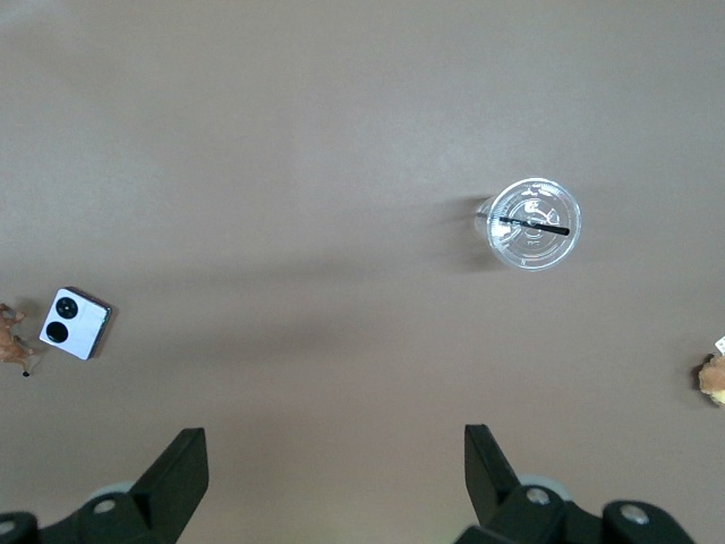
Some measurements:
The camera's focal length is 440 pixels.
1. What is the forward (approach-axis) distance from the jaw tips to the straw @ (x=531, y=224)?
The remaining forward travel before the fingers are even with the straw @ (x=531, y=224) is 30.4 centimeters.
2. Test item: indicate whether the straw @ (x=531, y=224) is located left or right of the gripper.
To reach the straw @ (x=531, y=224), the hand has to go right.
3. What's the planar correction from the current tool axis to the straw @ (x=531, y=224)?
Aligning the claw with the straw @ (x=531, y=224) in the tool frame takes 18.8 centimeters right and 7.6 centimeters up.
